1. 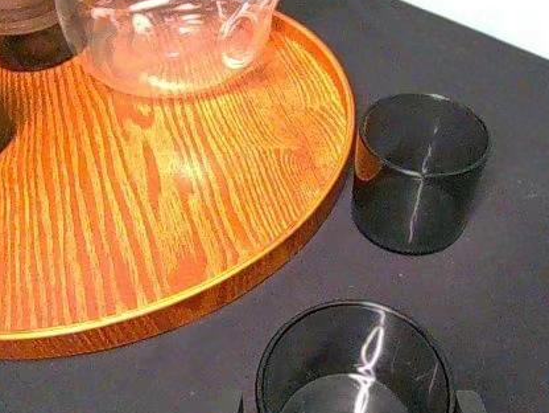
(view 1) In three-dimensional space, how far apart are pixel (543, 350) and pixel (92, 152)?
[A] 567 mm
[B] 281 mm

[B]

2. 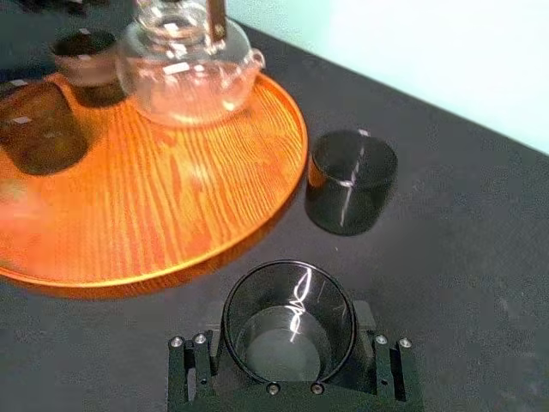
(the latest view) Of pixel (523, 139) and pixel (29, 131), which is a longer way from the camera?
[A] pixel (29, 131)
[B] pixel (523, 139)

[B]

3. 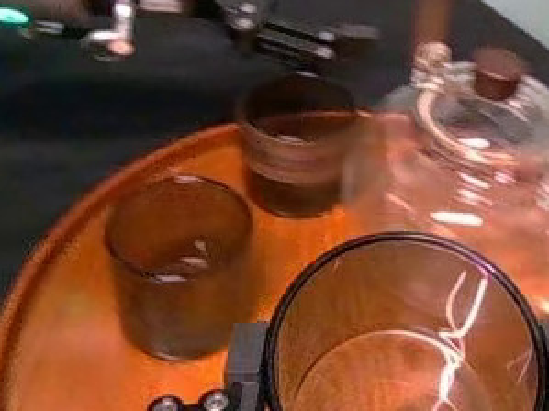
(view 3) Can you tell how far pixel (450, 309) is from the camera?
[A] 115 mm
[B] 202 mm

[B]

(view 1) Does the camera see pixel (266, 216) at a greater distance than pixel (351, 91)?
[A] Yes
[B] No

[B]

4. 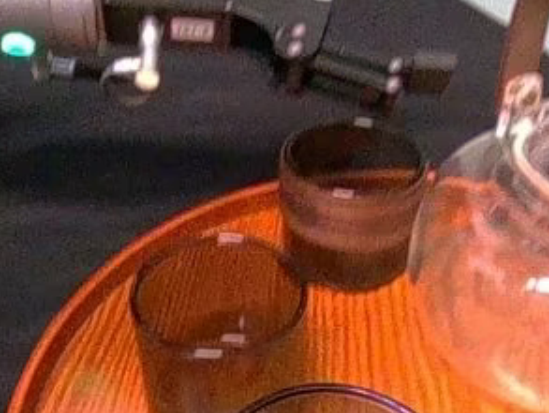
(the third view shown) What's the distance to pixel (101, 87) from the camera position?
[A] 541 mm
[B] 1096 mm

[A]

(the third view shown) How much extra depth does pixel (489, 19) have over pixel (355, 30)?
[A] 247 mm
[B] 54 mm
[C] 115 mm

[A]

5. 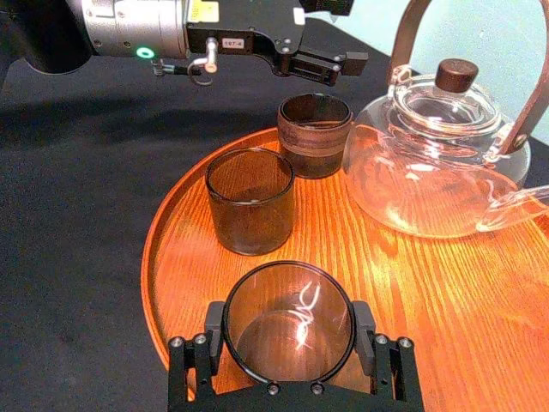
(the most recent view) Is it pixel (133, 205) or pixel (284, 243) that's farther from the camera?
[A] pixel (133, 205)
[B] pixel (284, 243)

[A]

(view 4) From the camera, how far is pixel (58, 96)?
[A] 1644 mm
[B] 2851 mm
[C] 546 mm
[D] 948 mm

[C]

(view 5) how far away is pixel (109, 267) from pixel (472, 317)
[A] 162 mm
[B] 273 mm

[B]

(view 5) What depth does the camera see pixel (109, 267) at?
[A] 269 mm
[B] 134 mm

[A]

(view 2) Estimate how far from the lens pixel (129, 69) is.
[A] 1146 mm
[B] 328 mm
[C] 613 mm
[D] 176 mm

[B]

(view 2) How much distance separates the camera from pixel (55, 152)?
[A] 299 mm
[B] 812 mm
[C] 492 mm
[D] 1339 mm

[A]

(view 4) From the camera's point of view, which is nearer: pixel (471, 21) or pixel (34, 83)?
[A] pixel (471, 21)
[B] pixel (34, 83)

[B]

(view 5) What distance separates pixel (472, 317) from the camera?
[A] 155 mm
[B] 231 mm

[B]

